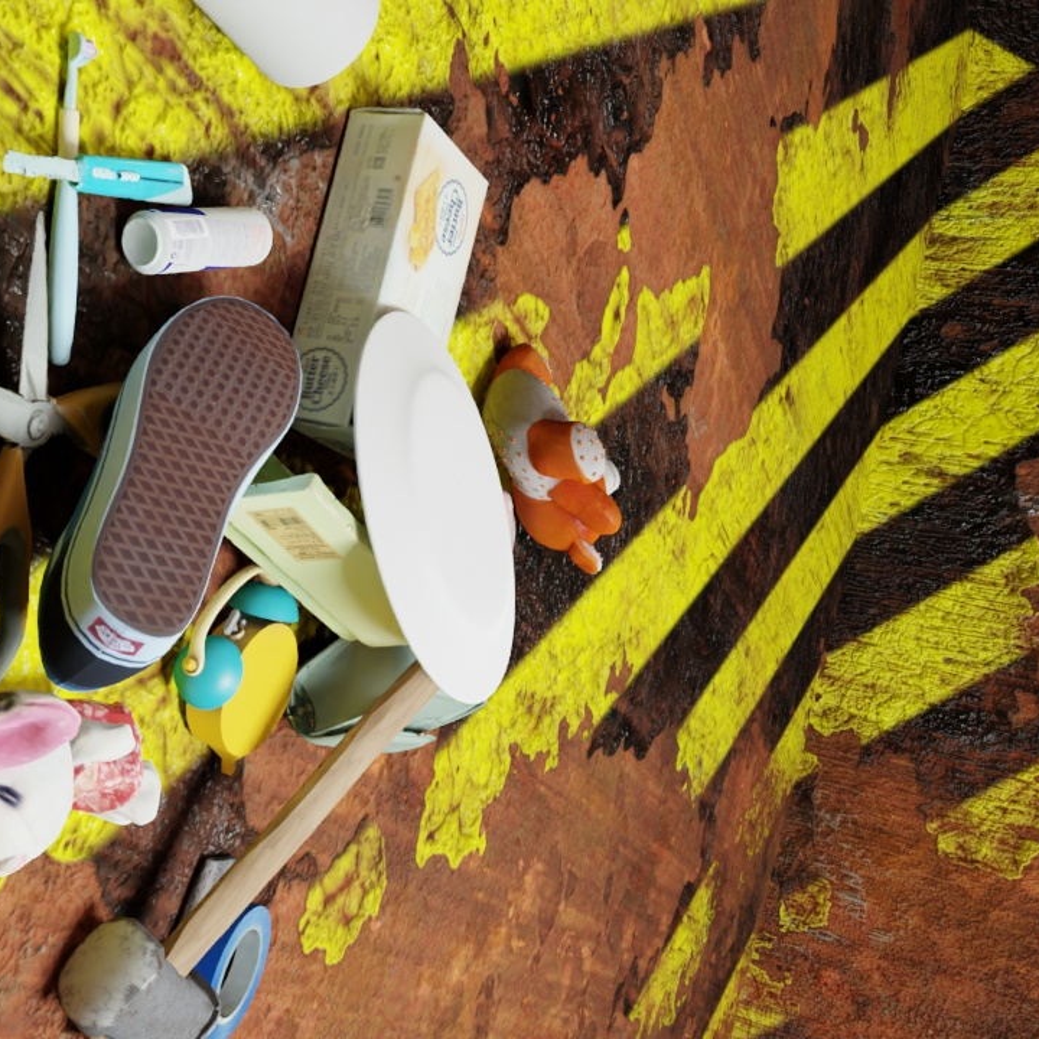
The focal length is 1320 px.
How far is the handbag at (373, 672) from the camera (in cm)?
90.9
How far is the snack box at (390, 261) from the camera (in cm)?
85.7
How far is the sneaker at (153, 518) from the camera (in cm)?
66.0
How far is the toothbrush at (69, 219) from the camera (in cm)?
63.3
